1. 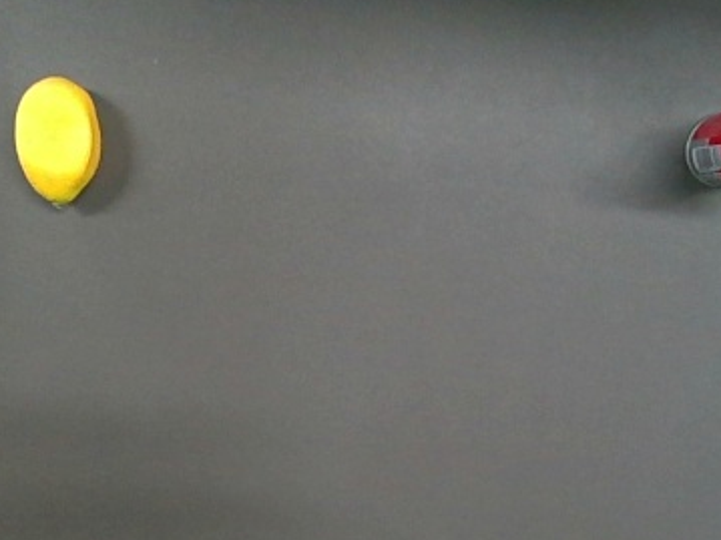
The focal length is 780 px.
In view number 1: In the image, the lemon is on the left.
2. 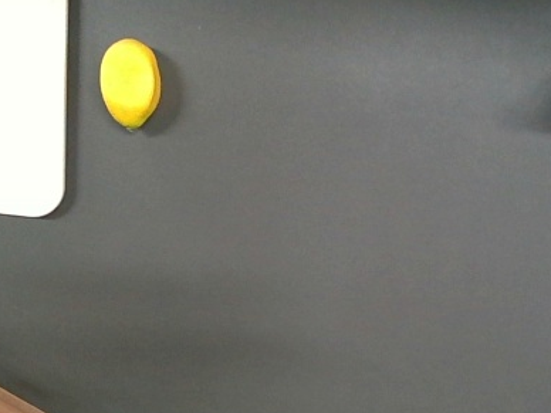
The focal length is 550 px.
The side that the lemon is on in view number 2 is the left.
